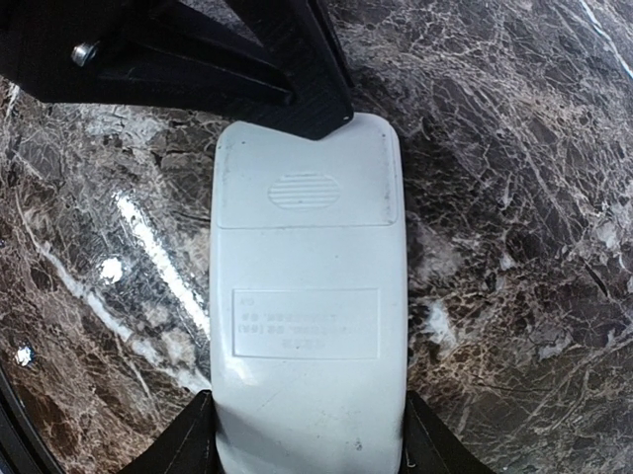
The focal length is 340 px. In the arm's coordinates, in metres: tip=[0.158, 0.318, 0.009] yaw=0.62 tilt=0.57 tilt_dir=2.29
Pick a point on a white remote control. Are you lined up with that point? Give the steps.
White remote control: pixel (309, 296)
Where the gripper would land: (308, 409)
Gap right in the image: about 0.001 m
Gap up in the image: about 0.036 m
Image right, in the arm's axes = (cos(yaw), sin(yaw)) = (cos(0.62), sin(0.62)) = (0.814, 0.581)
Image up, in the arm's axes = (-sin(yaw), cos(yaw)) = (-0.581, 0.814)
Move = gap right * image right + gap up * image up = 0.001 * (0.814, 0.581) + 0.036 * (-0.581, 0.814) = (-0.020, 0.030) m
Goal = tip + move = (0.158, 0.318) + (-0.020, 0.030) = (0.138, 0.348) m
Length of the move = sqrt((-0.020)^2 + 0.030^2) = 0.036 m
Lined up (within 0.02 m)? 0.036 >= 0.02, so no
